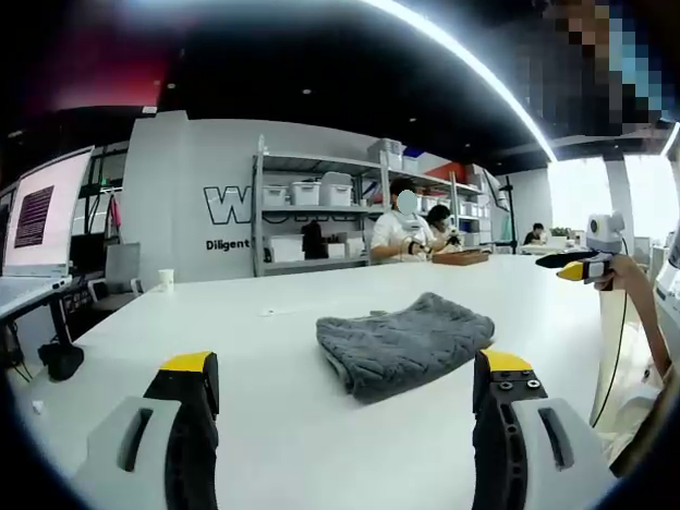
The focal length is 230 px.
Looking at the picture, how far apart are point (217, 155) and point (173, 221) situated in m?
0.974

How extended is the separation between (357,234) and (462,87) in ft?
8.275

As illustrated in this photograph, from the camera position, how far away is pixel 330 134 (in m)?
3.086

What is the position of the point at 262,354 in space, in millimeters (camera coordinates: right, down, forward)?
(-119, 151, 314)

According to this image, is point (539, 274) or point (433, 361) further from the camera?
point (539, 274)

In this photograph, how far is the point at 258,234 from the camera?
2.105m

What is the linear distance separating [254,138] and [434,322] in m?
3.057

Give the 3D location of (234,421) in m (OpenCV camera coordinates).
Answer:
(-0.102, 0.161, 0.163)

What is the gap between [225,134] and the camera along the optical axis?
240.6cm

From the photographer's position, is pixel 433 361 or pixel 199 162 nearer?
pixel 433 361

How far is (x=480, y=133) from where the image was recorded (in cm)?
321.6

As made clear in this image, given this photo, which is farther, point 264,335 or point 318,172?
point 318,172

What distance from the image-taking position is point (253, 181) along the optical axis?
2.632m

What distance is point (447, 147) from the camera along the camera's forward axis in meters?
3.832

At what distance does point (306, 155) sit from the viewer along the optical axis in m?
2.354

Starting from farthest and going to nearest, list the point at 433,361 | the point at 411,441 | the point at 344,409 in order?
1. the point at 433,361
2. the point at 344,409
3. the point at 411,441

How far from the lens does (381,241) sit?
1664 millimetres

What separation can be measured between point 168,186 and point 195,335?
2569mm

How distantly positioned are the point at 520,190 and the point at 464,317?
19.282 feet

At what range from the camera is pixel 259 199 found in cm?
207.9

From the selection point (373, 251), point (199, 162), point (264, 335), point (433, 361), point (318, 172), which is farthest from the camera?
point (318, 172)

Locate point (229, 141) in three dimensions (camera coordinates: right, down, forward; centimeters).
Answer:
(-141.8, -145.1, 244.4)

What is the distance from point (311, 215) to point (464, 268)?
2.264 metres
